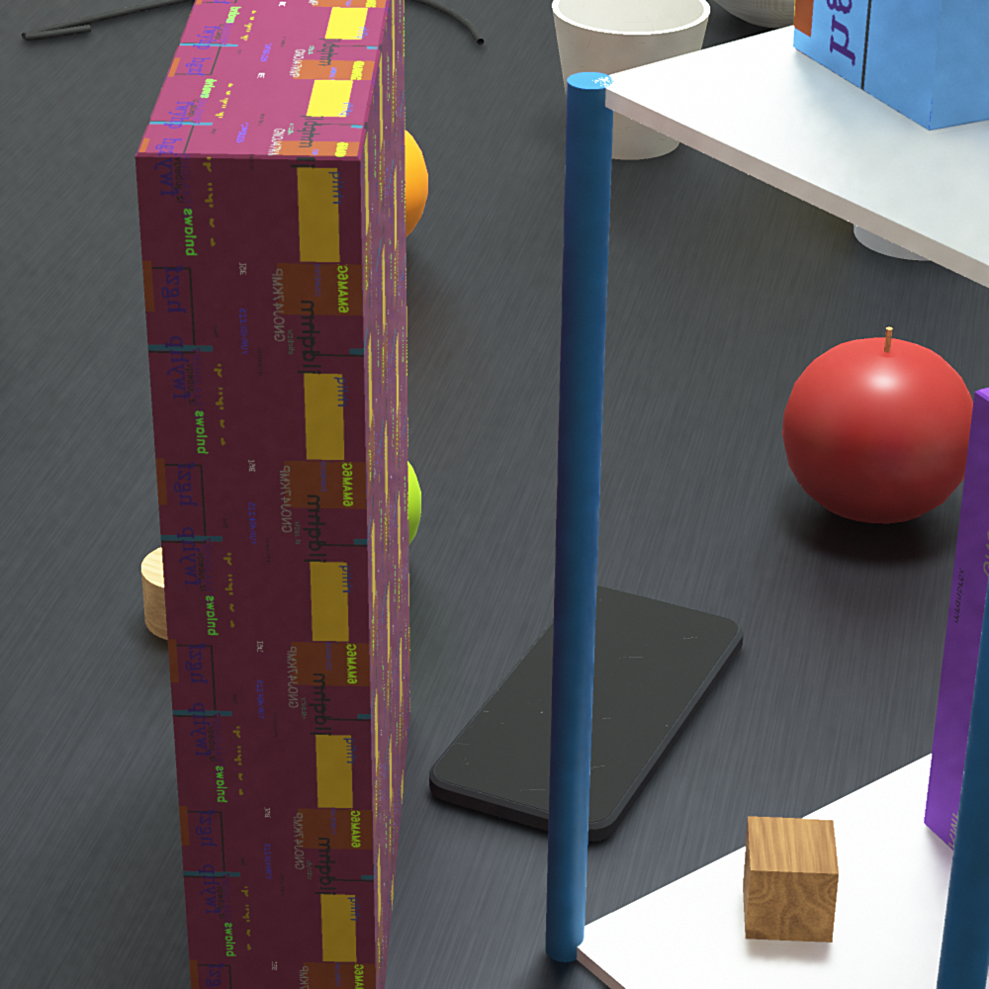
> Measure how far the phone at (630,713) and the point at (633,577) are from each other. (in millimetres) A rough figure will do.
106
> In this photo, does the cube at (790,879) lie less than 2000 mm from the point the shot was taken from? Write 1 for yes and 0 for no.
1
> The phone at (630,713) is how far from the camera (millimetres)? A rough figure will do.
902
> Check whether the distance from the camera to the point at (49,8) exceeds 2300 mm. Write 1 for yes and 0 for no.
0
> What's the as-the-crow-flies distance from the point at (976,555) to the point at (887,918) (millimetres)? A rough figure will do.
122
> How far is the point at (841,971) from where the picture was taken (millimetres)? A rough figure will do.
787
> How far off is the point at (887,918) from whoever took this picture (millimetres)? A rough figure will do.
810
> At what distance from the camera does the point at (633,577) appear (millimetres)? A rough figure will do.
998
